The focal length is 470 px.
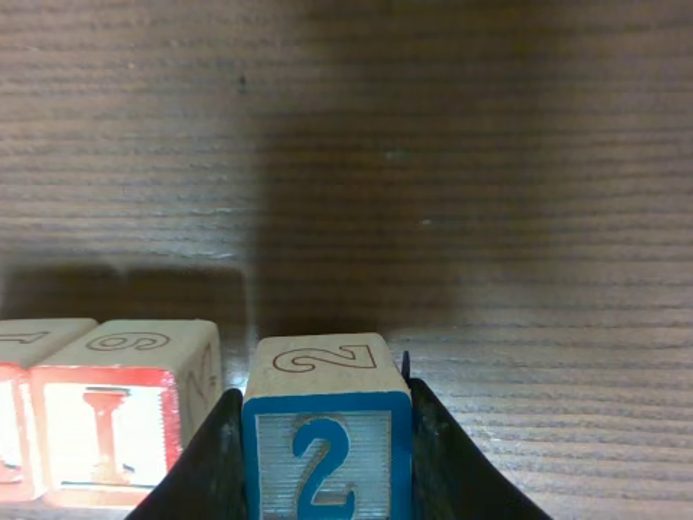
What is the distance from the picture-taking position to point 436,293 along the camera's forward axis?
0.377ft

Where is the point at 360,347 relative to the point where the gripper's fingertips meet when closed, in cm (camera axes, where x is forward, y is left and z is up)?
(0.6, -1.0, 1.6)

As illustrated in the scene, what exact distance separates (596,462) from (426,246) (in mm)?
71

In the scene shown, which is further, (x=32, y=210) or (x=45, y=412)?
(x=32, y=210)

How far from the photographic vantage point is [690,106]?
10.8cm

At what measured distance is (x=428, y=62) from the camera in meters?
0.106

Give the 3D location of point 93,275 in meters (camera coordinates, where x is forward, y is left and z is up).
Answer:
(0.114, 0.064, -0.004)

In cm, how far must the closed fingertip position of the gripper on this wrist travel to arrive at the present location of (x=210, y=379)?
2.9

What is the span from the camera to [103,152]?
10.9 centimetres

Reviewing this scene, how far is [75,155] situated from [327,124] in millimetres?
61

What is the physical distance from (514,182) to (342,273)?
0.045m

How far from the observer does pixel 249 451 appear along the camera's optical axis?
7.8cm

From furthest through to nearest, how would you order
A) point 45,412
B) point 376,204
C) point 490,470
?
point 376,204 → point 45,412 → point 490,470

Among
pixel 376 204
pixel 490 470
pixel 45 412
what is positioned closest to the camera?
pixel 490 470

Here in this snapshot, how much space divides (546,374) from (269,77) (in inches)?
3.84

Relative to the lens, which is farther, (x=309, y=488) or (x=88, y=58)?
(x=88, y=58)

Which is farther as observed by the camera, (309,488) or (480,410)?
(480,410)

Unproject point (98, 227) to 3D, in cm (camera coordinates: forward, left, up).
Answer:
(11.2, 6.1, 0.8)

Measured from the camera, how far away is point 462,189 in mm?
111

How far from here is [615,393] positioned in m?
0.119

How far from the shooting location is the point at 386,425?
0.080m

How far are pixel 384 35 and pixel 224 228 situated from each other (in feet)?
0.189

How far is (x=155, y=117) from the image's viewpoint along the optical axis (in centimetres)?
10.8

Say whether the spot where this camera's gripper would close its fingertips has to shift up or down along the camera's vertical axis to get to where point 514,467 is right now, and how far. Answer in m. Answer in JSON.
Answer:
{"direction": "down", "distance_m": 0.019}

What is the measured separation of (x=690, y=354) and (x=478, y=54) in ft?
0.287

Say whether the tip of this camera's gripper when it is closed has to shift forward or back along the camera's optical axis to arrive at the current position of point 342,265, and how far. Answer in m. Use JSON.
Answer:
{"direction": "forward", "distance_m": 0.019}

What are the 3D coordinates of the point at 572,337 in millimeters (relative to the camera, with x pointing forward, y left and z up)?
(117, -54, -19)
